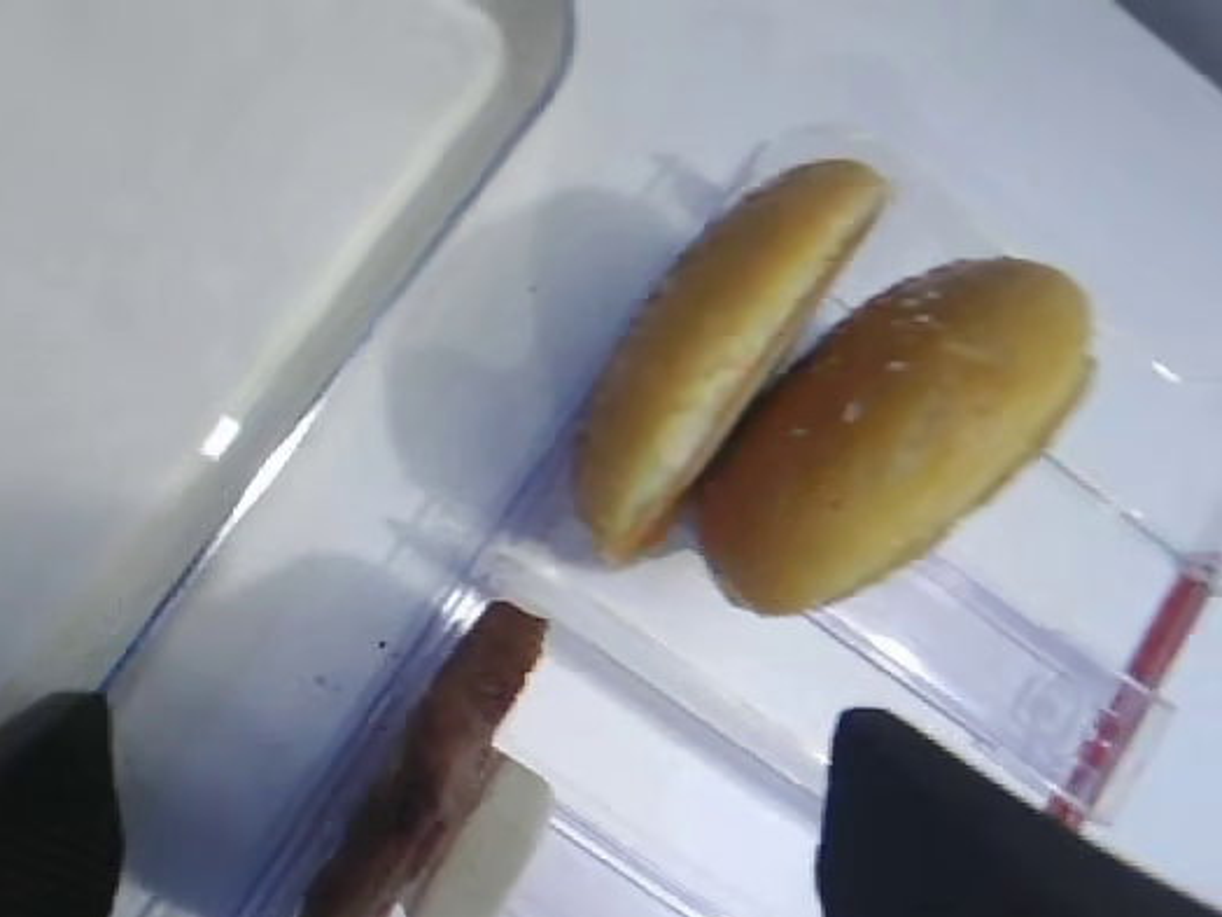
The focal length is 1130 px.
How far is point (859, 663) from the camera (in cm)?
30.2
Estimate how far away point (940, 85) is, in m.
0.317
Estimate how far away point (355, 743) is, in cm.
27.9
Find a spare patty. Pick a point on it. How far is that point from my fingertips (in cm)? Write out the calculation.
Where the fingertips would meet: at (482, 758), depth ≈ 12.2 cm
Spare patty: at (413, 817), depth ≈ 19.1 cm
Forward = object depth - fingertip depth = 19.1 - 12.2 = 6.9 cm
Right of the fingertips ≈ -1.2 cm
Down from the fingertips ≈ 2.4 cm
Distance = √(forward² + right² + down²) = √(6.9² + (-1.2)² + 2.4²) = 7.4 cm
